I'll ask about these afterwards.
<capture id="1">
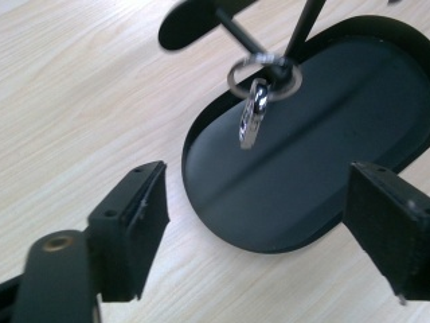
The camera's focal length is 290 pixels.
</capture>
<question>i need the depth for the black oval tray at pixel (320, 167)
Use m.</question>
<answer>0.283 m</answer>
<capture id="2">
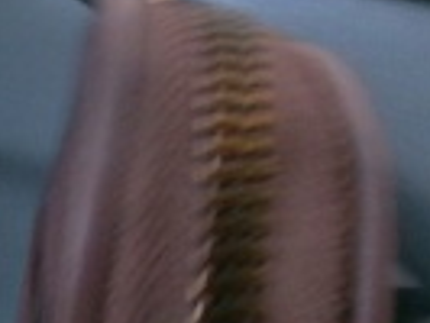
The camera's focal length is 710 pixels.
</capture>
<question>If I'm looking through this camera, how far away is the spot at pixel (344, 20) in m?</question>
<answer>0.143 m</answer>
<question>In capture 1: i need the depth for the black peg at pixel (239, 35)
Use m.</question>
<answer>0.112 m</answer>
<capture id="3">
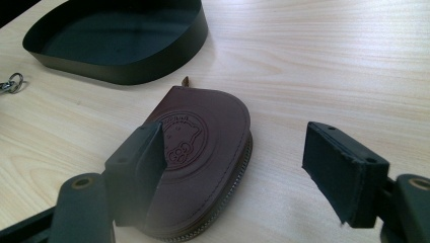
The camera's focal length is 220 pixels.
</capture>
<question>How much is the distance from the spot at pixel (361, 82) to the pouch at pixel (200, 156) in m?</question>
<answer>0.144 m</answer>
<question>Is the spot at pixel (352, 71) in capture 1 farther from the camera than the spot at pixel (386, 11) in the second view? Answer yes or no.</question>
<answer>Yes</answer>
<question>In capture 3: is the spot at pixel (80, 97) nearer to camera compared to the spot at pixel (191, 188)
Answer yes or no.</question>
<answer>No</answer>
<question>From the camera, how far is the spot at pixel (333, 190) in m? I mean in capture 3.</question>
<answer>0.079 m</answer>
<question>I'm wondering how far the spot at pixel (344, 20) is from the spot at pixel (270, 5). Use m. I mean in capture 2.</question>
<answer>0.016 m</answer>
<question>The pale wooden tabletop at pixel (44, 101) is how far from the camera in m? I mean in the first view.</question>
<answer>0.302 m</answer>
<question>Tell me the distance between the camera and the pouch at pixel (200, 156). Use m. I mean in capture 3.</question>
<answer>0.142 m</answer>
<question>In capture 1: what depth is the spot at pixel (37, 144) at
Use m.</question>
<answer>0.291 m</answer>
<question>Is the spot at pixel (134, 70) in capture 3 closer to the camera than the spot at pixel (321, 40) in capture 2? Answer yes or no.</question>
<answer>No</answer>
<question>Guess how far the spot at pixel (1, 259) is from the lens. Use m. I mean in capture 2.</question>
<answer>0.169 m</answer>
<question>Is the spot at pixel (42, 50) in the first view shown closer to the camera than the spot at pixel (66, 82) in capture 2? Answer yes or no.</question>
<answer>No</answer>
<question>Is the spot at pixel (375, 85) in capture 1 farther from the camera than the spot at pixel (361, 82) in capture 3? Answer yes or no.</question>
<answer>Yes</answer>
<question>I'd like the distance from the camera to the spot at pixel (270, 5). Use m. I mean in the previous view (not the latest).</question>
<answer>0.150 m</answer>
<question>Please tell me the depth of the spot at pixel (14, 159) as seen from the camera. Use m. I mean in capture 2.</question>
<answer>0.173 m</answer>
